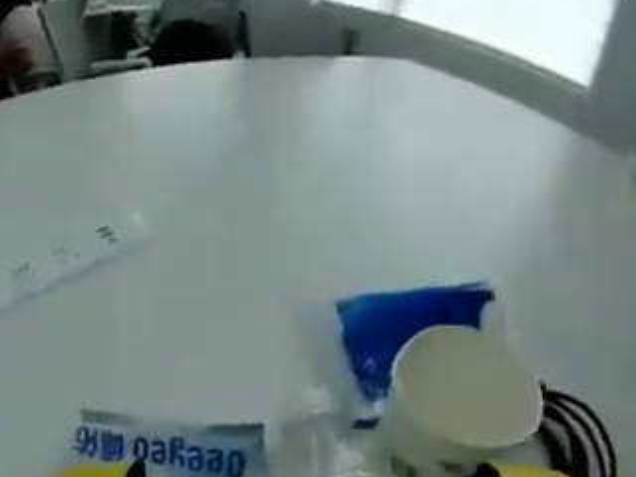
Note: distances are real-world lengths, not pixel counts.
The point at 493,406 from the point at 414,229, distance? About 26 centimeters apart.
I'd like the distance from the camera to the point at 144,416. 21 centimeters from the camera.
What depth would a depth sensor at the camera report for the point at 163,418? It's 21 centimeters away.
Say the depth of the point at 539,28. Approximately 164 centimeters.
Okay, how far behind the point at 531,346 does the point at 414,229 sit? Close to 11 centimeters.
